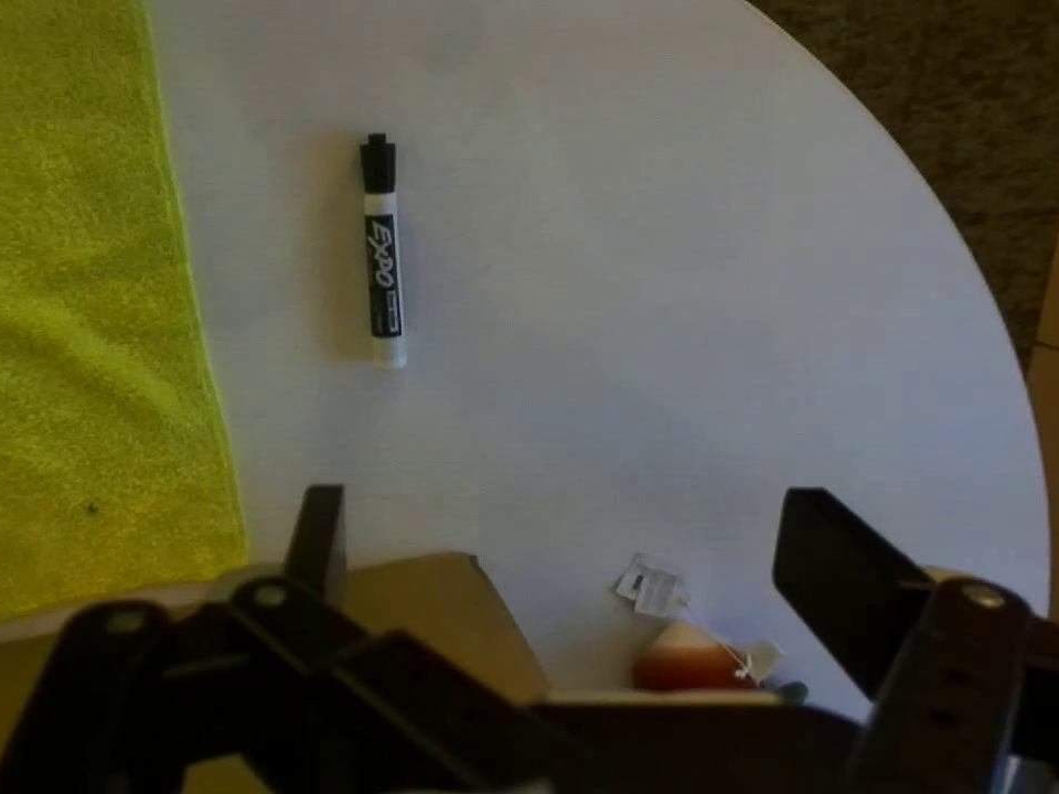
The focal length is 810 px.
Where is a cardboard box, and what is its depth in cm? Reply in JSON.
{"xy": [436, 617], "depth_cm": 45.4}
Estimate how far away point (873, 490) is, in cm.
54.9
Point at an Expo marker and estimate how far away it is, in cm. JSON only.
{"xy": [384, 253], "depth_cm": 42.8}
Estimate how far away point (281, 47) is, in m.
0.391
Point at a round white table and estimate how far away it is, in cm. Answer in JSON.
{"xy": [641, 332], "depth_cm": 48.9}
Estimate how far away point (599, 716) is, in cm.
9.4
